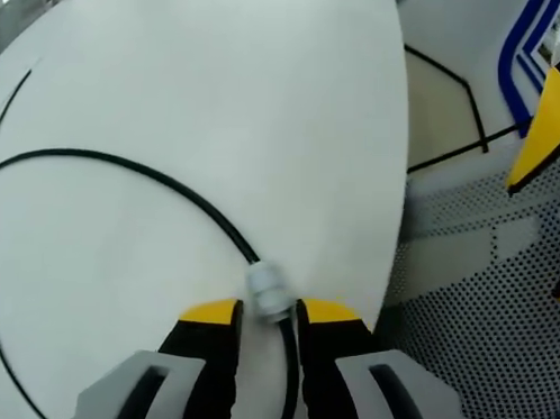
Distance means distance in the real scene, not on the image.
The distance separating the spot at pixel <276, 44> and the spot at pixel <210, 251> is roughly 0.22 meters.
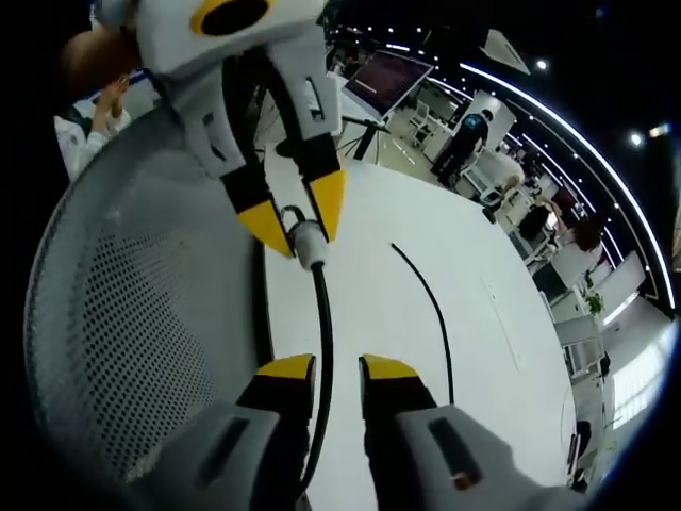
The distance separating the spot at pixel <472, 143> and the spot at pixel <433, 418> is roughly 4.03 meters.
